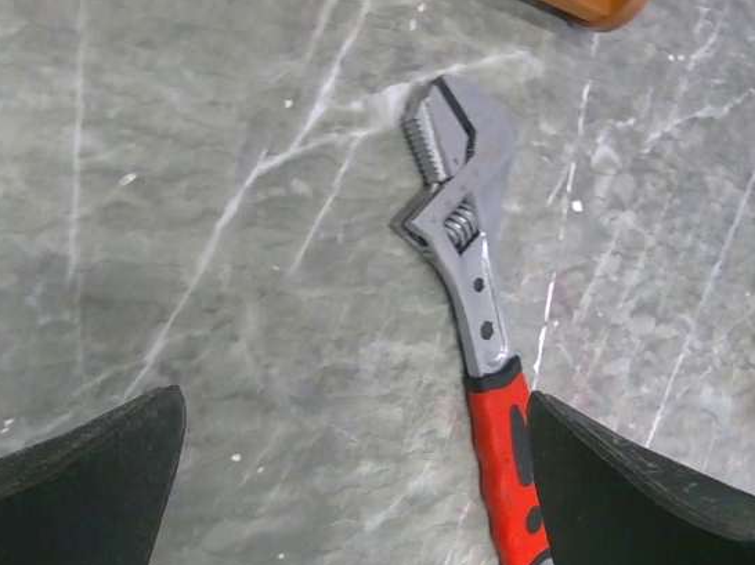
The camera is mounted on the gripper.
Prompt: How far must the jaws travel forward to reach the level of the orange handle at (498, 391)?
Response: approx. 65 millimeters

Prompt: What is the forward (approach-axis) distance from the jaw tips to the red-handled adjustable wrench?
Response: approx. 132 millimeters

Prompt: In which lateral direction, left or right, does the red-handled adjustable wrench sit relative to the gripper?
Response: right

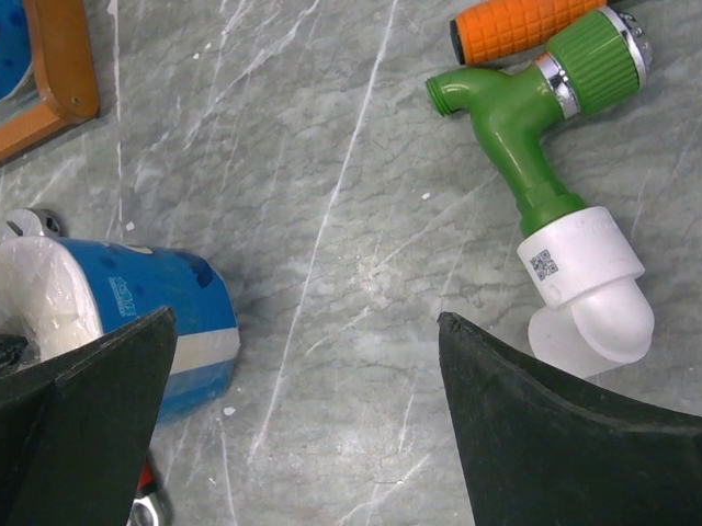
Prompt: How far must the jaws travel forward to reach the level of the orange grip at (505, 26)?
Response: approx. 133 millimeters

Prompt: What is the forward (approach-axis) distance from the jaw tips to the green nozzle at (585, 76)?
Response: approx. 96 millimeters

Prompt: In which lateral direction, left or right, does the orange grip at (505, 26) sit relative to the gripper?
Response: right

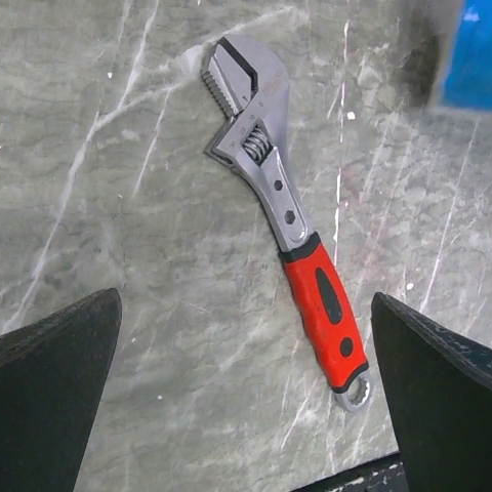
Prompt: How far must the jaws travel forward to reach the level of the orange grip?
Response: approx. 76 millimeters

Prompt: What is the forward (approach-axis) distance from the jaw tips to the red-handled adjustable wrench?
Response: approx. 140 millimeters

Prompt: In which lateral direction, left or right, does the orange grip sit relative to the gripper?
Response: right

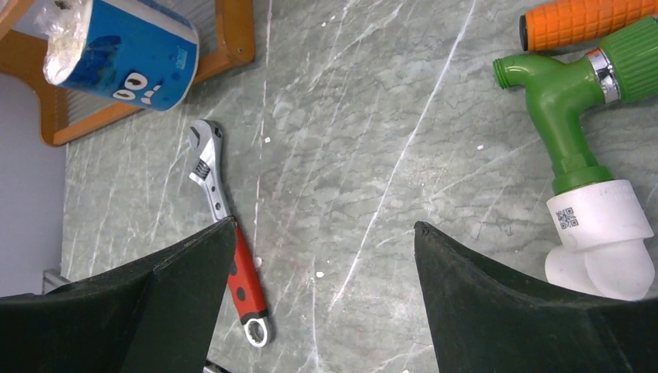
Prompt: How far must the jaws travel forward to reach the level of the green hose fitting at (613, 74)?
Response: approx. 71 millimeters

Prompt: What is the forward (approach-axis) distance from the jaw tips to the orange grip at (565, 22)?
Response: approx. 108 millimeters

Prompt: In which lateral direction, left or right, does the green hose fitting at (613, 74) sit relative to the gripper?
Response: right

